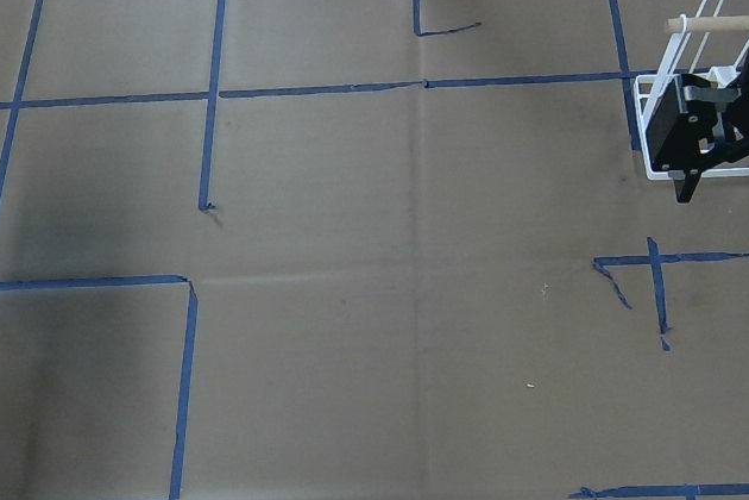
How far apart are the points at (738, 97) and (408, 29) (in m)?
0.63
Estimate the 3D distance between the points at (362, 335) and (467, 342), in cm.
11.0
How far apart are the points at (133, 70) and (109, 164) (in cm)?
13.4
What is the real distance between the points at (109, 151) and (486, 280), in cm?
46.8
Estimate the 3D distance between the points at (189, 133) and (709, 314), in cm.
61.4
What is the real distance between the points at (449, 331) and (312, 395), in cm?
15.4
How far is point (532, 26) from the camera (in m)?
1.01
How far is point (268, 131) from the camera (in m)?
0.96
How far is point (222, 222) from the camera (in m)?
0.92
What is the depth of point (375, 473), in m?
0.80
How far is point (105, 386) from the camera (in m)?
0.85
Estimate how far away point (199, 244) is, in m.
0.91
